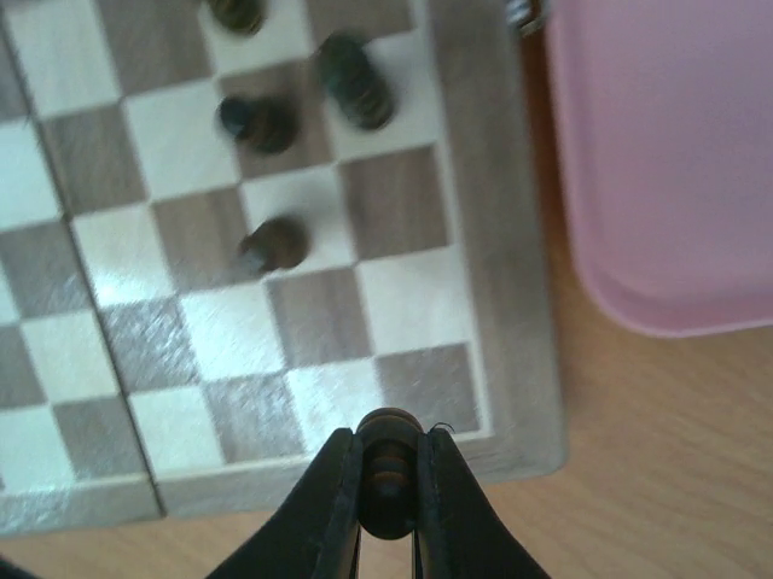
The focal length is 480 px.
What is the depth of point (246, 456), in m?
0.164
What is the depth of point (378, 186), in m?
0.141
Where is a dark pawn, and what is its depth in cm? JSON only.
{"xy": [353, 81], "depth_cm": 9.1}
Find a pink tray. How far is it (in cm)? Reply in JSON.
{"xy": [664, 83], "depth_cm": 14.7}
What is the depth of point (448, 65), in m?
0.132
